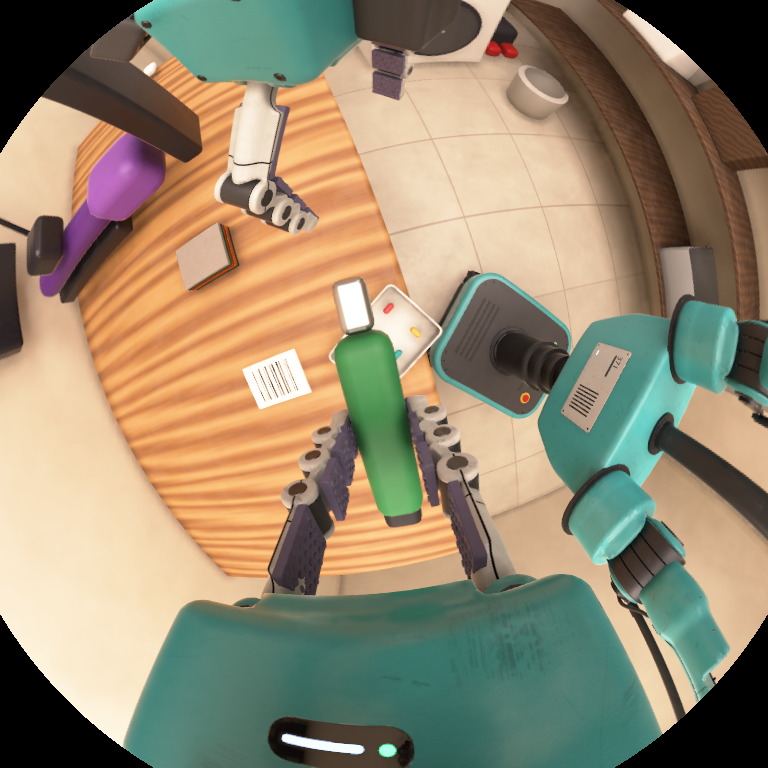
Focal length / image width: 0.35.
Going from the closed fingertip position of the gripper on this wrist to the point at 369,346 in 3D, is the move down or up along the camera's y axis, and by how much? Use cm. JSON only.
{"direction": "up", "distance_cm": 4.6}

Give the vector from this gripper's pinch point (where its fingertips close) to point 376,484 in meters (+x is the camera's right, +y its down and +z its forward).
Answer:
(-0.003, 0.032, 0.006)

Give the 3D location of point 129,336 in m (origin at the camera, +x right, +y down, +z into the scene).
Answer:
(-0.572, -0.107, 0.408)

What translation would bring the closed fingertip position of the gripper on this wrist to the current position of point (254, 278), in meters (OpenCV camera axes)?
(-0.214, -0.203, 0.243)

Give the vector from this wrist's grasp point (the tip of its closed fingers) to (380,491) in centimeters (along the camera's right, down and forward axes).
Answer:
(-0.1, 3.7, 0.7)

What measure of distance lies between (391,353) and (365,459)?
0.203 ft

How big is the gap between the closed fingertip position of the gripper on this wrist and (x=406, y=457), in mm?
19

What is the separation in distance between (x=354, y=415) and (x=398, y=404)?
0.078 ft

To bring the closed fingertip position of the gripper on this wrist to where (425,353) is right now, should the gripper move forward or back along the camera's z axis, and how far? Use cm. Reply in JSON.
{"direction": "forward", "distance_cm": 29.1}

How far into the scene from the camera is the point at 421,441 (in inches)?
4.60

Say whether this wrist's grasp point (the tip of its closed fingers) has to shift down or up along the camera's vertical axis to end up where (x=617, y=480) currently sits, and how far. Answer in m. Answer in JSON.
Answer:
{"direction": "down", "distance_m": 0.132}

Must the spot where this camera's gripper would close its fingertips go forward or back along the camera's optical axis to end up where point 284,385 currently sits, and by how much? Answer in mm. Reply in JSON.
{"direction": "forward", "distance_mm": 297}

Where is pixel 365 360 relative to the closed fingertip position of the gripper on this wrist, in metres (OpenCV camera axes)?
(-0.008, -0.039, -0.016)

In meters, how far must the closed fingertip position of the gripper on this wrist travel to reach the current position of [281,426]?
0.379

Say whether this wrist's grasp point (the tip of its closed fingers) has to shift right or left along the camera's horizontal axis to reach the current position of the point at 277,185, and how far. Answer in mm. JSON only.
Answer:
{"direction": "left", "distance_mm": 43}

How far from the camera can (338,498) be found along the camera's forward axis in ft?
0.328

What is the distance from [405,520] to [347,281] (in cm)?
15.0

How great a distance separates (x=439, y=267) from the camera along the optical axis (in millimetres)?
1105

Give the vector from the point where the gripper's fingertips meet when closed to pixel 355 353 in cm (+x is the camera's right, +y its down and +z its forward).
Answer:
(-1.3, -4.2, -1.7)

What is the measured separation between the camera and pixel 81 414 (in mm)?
358
